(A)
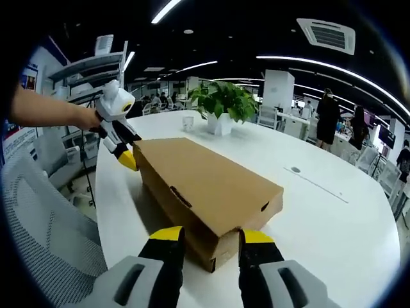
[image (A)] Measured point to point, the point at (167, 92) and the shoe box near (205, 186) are 6.8 m apart.
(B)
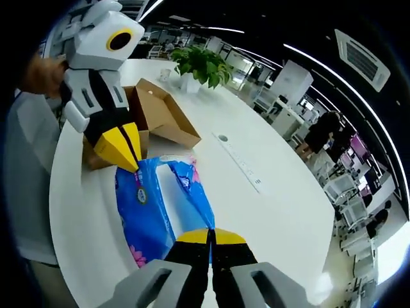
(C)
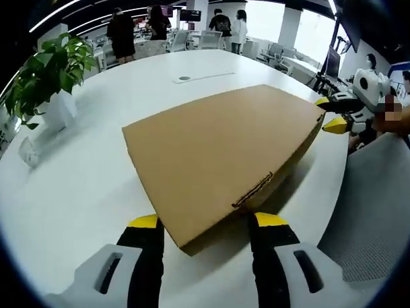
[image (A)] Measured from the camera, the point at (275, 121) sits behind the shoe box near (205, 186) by 2.7 m.
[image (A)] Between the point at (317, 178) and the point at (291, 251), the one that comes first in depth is the point at (291, 251).
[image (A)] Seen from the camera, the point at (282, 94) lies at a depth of 4.2 m.
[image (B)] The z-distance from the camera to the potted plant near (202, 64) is 0.6 m.
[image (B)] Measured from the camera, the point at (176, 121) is 0.4 m away.
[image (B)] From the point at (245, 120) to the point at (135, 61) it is 1.3 m.
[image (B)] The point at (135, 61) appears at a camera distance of 1.0 m.
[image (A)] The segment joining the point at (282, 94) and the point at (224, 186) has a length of 5.7 m.
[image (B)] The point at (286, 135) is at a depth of 2.7 m.
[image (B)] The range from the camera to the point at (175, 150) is 0.4 m.
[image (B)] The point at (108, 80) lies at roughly 0.1 m from the camera.
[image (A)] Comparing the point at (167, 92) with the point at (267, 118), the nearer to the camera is the point at (267, 118).
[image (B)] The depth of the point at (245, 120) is 0.8 m.
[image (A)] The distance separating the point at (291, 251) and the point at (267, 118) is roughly 3.3 m.
